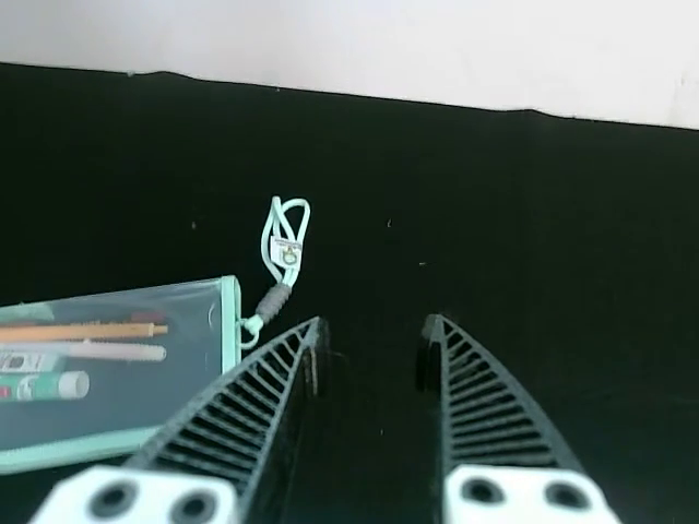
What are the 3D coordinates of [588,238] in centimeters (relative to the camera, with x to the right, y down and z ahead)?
(21.8, -1.5, 44.7)

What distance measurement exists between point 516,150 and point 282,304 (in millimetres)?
284

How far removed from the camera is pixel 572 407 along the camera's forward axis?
36.6 centimetres

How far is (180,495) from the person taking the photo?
0.07 meters

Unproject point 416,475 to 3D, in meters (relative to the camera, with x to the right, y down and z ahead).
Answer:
(0.050, 0.155, 0.350)

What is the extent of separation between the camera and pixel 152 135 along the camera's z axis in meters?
0.54

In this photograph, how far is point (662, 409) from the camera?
0.36 meters

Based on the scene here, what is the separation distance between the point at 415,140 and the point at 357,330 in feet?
0.73

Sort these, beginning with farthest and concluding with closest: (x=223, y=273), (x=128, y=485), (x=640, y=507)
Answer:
1. (x=223, y=273)
2. (x=640, y=507)
3. (x=128, y=485)

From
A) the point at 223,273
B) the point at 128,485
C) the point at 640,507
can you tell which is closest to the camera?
the point at 128,485

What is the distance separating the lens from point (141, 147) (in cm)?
53.9

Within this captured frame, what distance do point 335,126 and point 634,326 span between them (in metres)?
0.34

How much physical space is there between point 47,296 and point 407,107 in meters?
0.41

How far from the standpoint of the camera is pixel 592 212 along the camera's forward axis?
1.514 feet

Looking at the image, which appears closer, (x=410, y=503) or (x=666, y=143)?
(x=410, y=503)

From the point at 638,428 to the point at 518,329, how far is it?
0.11m

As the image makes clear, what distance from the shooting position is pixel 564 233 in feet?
1.48

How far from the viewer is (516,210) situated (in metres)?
0.47

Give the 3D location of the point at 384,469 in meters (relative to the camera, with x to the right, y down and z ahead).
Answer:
(0.028, 0.153, 0.353)

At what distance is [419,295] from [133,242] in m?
0.29

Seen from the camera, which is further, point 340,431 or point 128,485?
point 340,431

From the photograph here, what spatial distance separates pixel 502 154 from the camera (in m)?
0.51
